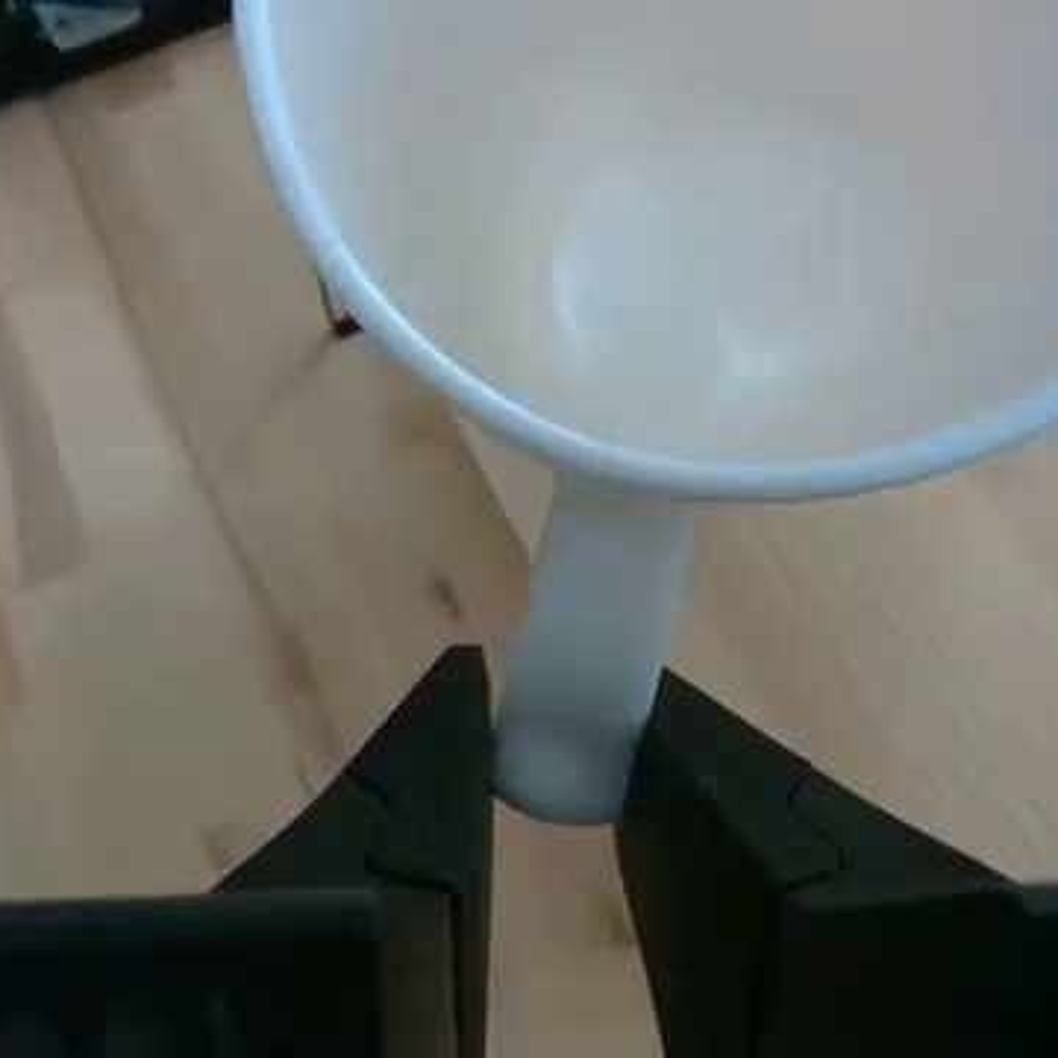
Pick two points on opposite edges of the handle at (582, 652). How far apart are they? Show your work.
True span ≈ 1.3 cm
Endpoints: (522, 637), (658, 672)
Apparent span = √((658 - 522)² + (672 - 637)²) = 140 px
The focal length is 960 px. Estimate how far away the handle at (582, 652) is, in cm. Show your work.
Depth = focal length × true span / apparent span = 960 × 1.3 / 140 = 8.9 cm
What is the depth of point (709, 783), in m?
0.075
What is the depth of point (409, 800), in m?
0.070
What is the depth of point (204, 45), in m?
0.541
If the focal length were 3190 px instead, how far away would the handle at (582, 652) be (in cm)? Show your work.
Depth = focal length × true span / apparent span = 3190 × 1.3 / 140 = 29.6 cm
